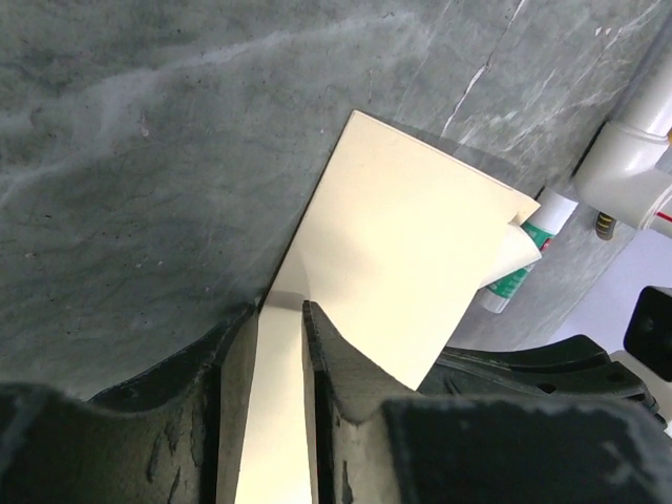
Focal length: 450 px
Could you check if point (226, 205) is closer to the camera than 9.7in? Yes or no? -> Yes.
Straight-line distance, point (119, 165) to point (226, 205)? In inches, please. -> 1.2in.
Can you tell how far point (112, 286) is from the camera? In inches, please. -> 4.2in.
depth of point (193, 160)
In inches, please. -> 4.0in.
farther from camera: point (119, 165) or point (122, 420)? -> Point (119, 165).
